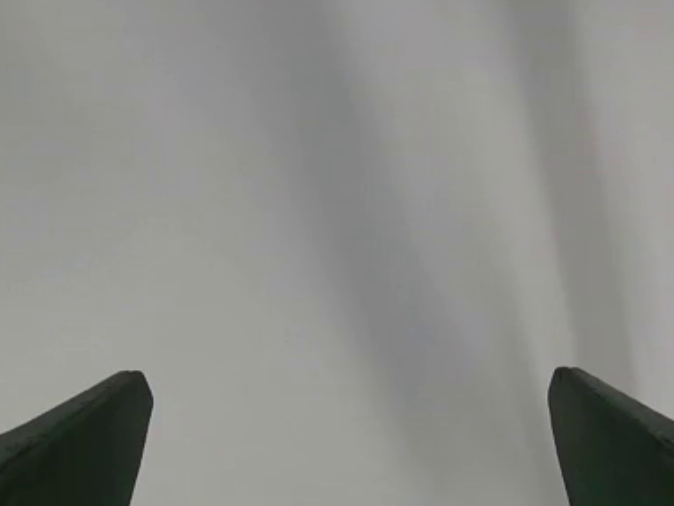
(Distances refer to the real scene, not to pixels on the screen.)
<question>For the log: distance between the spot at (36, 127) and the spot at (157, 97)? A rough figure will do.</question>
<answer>5 centimeters.</answer>
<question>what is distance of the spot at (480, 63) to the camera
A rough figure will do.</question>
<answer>40 centimeters.</answer>
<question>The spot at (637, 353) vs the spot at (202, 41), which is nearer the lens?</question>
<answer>The spot at (202, 41).</answer>
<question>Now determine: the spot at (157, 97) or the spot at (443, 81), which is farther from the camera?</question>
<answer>The spot at (443, 81).</answer>
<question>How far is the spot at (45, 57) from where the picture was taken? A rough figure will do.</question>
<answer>26 centimeters.</answer>
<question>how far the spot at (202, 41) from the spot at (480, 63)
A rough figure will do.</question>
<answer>18 centimeters.</answer>
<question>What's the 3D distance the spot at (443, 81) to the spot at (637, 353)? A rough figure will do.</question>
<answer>30 centimeters.</answer>
